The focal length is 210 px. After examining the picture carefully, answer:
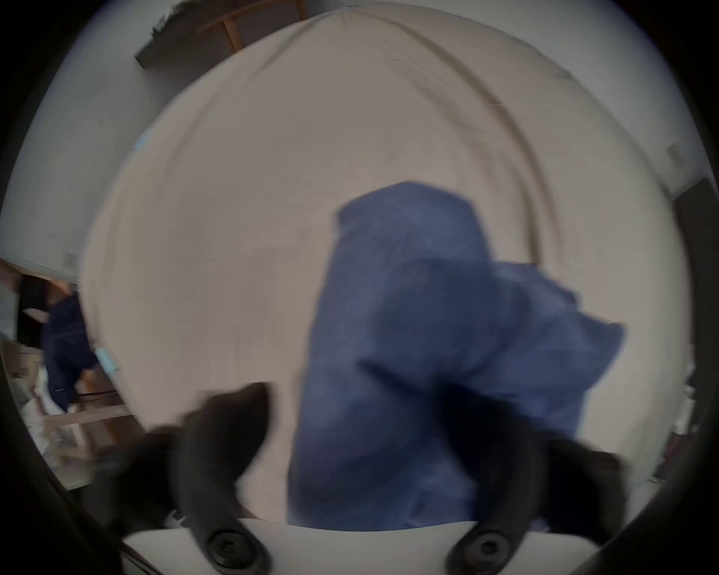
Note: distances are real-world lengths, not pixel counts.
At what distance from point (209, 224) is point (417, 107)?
23.5 cm

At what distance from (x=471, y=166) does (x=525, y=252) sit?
87 mm

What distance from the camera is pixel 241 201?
15.7 cm

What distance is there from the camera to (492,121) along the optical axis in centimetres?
15.7

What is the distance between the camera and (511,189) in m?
0.14

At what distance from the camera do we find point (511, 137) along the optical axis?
0.15m

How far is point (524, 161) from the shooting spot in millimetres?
147

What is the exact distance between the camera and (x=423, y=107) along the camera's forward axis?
0.17 m

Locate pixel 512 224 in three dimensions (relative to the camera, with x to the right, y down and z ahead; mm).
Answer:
(122, -52, 138)

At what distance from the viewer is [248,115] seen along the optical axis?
0.17 m

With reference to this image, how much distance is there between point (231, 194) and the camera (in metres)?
0.16

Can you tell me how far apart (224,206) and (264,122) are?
0.354 feet

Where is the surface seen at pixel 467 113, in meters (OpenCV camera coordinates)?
(0.116, -0.188, 0.158)

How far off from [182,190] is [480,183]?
293mm

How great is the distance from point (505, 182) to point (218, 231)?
0.831ft

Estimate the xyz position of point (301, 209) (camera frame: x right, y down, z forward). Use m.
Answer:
(-0.045, -0.061, 0.154)

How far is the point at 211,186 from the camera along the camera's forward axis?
15.9cm
